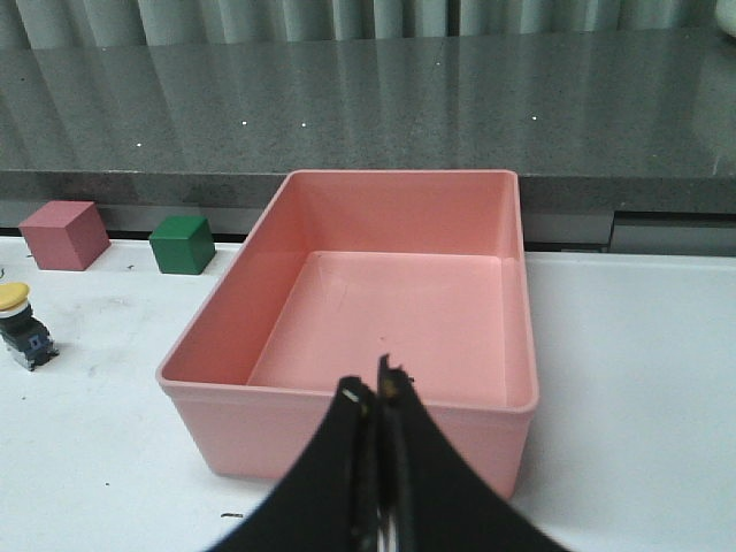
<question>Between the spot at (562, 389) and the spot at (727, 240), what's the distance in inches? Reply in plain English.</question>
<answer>It comes to 11.3 in.</answer>
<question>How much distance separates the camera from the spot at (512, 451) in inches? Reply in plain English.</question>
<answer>Depth: 13.5 in.</answer>
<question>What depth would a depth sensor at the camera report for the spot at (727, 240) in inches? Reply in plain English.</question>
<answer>The depth is 23.7 in.</answer>
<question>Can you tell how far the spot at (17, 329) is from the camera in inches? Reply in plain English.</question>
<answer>Somewhere near 20.1 in.</answer>
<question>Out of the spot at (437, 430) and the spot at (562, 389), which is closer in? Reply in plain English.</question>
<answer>That's the spot at (437, 430).</answer>
